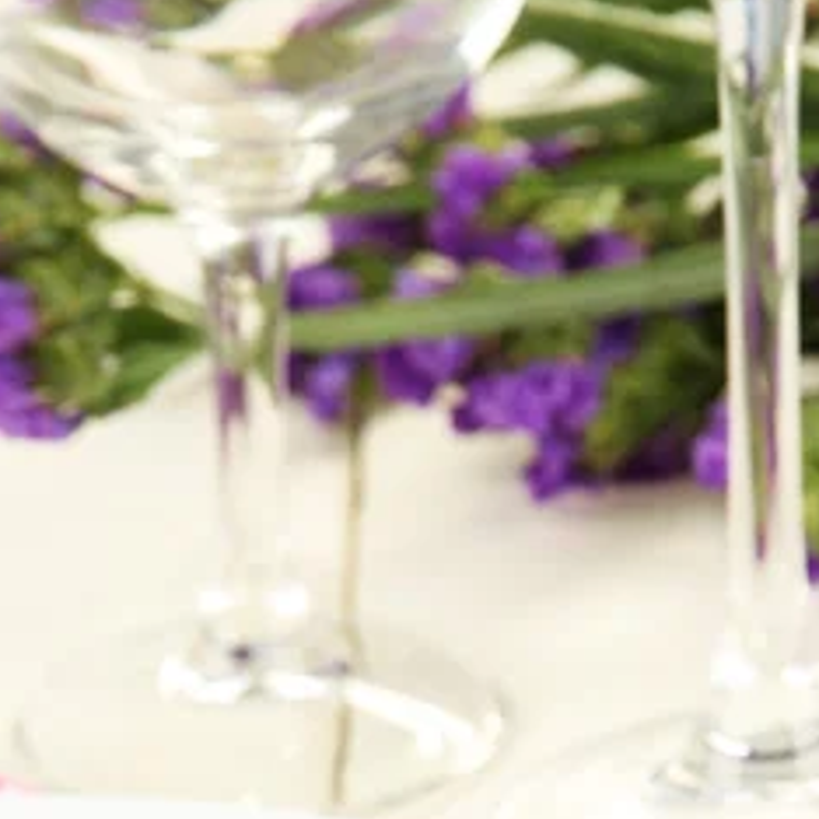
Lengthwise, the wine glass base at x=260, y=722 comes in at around 65 millimeters.
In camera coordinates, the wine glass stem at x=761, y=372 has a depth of 616 millimeters.
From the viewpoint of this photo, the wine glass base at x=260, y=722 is 671 millimeters away.
